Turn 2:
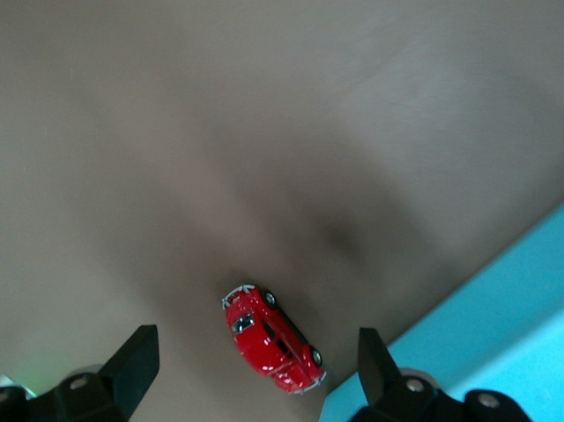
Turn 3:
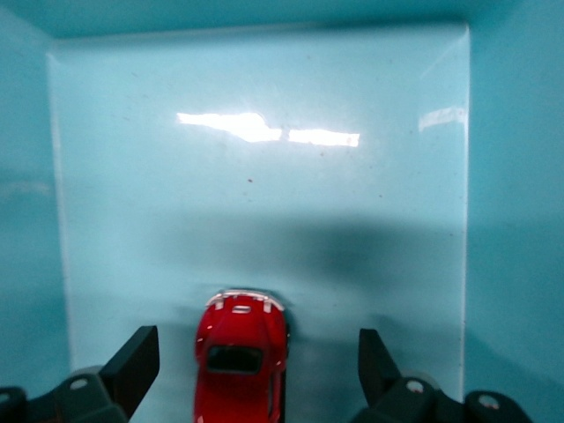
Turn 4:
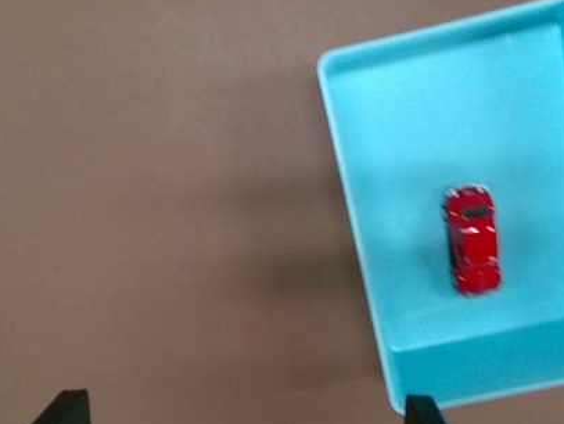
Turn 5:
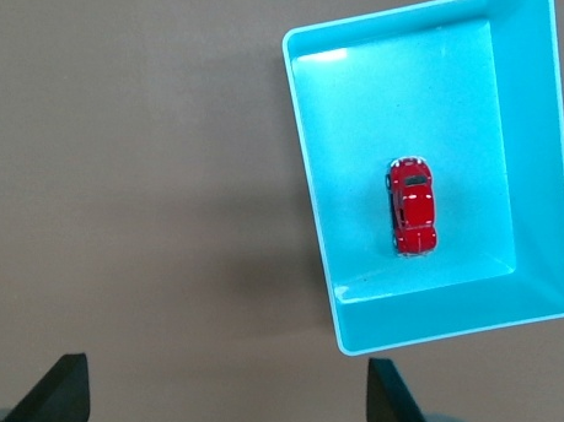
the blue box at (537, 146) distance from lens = 481 mm.
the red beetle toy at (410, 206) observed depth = 518 mm.
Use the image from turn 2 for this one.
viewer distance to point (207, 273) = 327 mm.
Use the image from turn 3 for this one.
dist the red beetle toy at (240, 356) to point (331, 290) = 59 mm.
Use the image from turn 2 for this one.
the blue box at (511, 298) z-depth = 211 mm.
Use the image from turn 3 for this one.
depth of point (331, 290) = 183 mm.
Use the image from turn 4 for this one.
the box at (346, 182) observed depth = 459 mm.
